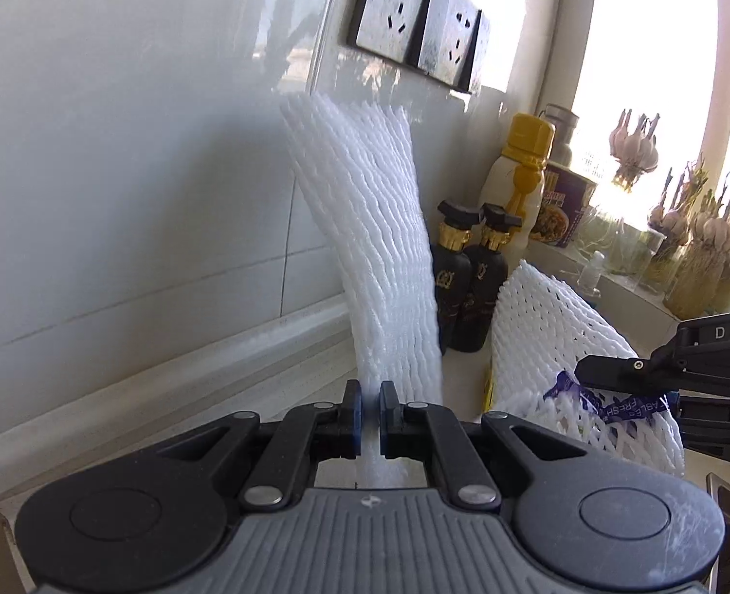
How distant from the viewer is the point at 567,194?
0.376m

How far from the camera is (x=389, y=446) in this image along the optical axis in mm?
97

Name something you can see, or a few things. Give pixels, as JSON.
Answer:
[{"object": "flattened white foam net sleeve", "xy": [373, 247]}]

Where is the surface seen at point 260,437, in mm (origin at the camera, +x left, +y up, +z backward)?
(27, -36, -85)

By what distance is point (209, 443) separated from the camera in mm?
78

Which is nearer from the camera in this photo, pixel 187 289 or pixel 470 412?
pixel 187 289

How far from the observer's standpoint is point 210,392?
0.655 feet

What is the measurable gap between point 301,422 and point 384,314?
0.059m

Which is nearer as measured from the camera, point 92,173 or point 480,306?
point 92,173

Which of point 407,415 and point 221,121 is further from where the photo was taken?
point 221,121

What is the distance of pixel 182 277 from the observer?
17.9cm

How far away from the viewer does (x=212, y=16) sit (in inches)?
4.75

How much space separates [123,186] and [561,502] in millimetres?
189

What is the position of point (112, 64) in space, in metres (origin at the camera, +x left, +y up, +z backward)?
(0.107, 0.100, -0.099)

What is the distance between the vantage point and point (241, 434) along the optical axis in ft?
0.260

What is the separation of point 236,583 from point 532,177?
0.349 metres

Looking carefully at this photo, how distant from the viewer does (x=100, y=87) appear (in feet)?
0.331

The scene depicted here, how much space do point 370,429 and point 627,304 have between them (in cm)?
44.3
